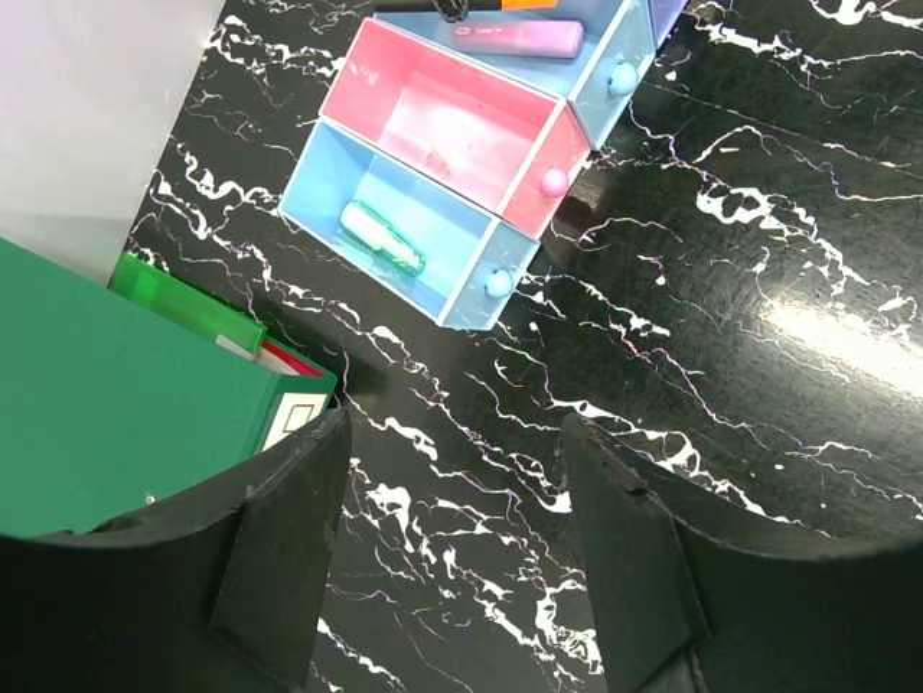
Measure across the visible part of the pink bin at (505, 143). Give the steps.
Actual span ~ 18.3 cm
Edge pixels: (347, 52), (572, 182)
Apparent span = sqrt((572 - 347)**2 + (182 - 52)**2) = 260 px
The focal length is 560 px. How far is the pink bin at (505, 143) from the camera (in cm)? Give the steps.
Distance = focal length * actual span / apparent span = 560 * 18.3 / 260 = 39.4 cm
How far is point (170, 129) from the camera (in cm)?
57.3
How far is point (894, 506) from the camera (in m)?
0.307
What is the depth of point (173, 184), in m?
0.567
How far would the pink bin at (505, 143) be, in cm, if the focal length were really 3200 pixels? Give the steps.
Distance = focal length * actual span / apparent span = 3200 * 18.3 / 260 = 225.2 cm
